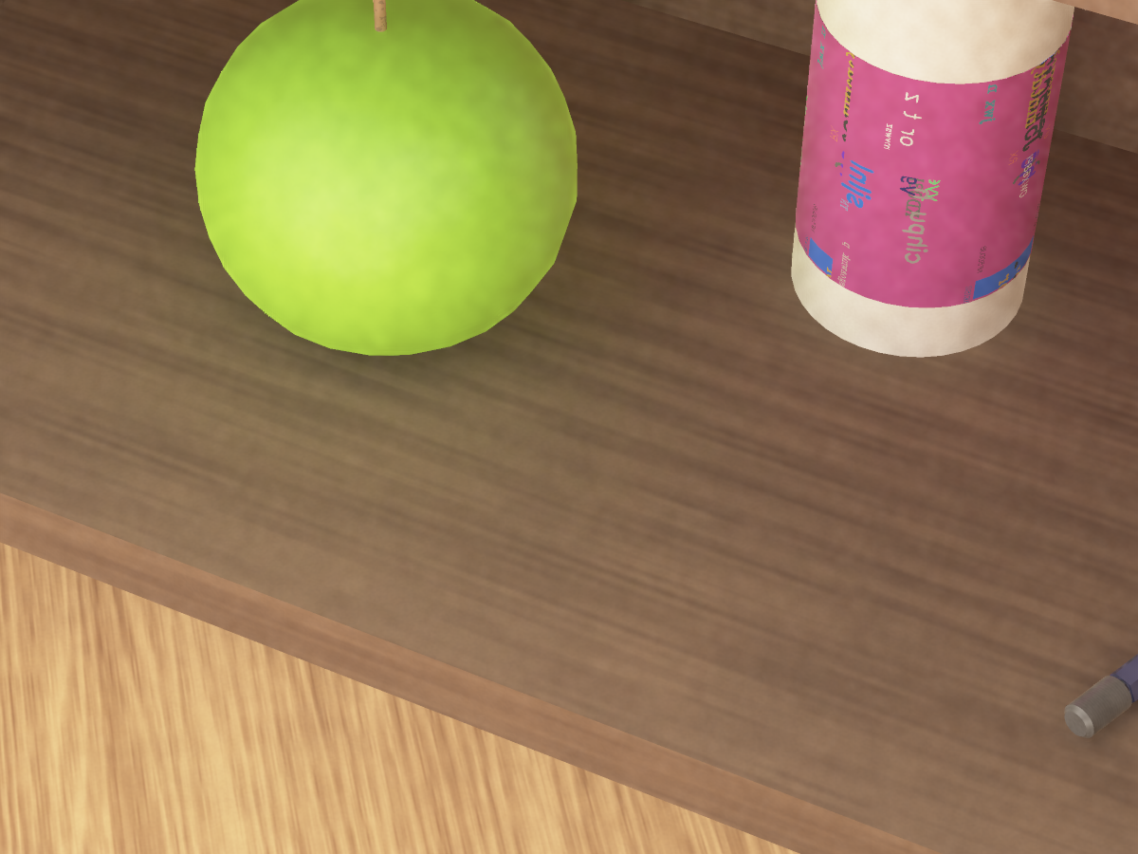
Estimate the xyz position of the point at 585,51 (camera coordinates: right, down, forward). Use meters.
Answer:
(0.004, -0.093, 0.674)

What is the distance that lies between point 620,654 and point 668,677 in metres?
0.01

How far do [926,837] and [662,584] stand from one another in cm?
7.9

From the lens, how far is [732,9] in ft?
2.21

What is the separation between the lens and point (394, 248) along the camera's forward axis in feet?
1.80

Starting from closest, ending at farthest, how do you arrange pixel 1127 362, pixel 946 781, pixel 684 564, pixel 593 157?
pixel 946 781
pixel 684 564
pixel 1127 362
pixel 593 157

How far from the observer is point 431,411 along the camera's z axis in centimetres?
58.8

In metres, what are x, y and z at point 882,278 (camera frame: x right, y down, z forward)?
(0.067, -0.032, 0.586)

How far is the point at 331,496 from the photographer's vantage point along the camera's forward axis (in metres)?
0.57

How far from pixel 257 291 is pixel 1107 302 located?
191 millimetres

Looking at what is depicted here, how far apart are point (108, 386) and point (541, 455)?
96 millimetres

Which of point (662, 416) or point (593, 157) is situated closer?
point (662, 416)

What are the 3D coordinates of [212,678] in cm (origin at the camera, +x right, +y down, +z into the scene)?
(-7.3, 5.2, 55.8)

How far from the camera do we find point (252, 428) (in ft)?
1.92

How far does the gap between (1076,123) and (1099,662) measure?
0.16 meters

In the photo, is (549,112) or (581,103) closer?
(549,112)

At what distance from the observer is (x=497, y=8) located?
2.252 feet

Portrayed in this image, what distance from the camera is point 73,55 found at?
2.203ft

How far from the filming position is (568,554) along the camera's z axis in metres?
0.56

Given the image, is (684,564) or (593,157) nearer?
(684,564)

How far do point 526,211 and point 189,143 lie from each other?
122 millimetres

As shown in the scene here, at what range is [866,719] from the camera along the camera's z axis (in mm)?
531

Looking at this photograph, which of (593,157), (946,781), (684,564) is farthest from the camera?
(593,157)
